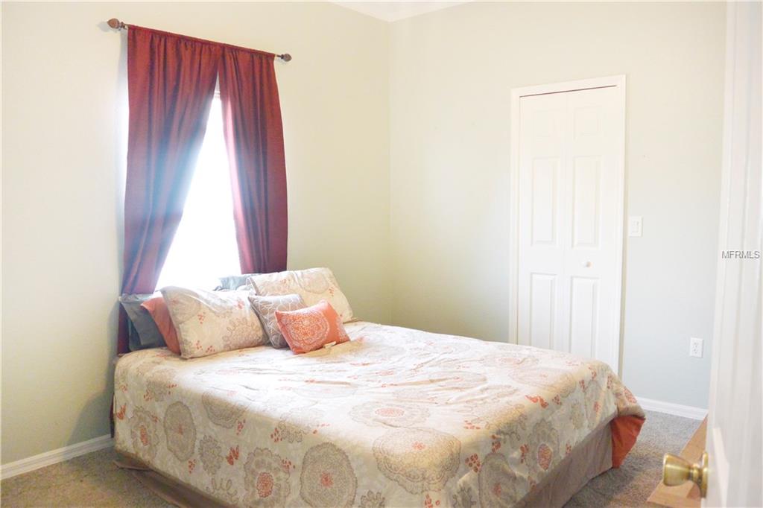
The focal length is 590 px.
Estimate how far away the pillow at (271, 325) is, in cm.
346.1
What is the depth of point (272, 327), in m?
3.386
